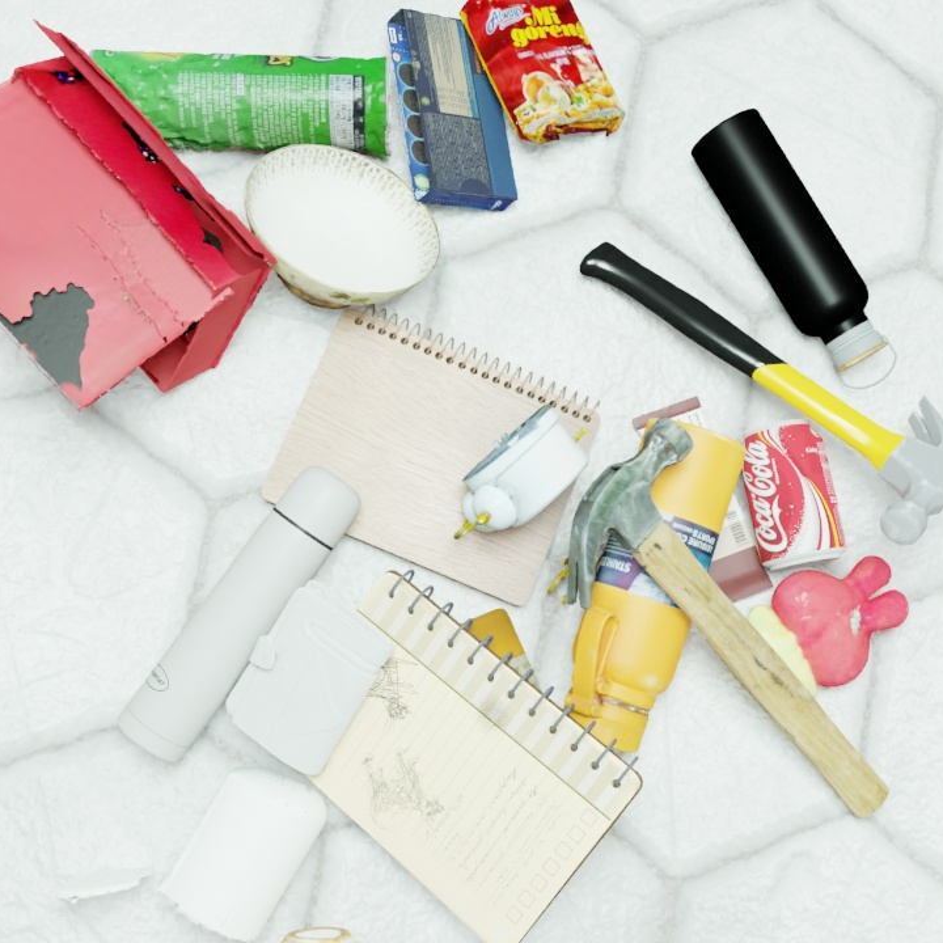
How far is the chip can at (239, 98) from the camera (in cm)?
90.2
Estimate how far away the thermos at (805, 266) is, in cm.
93.3
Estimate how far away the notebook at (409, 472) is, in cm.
89.9
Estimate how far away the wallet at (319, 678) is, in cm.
81.2
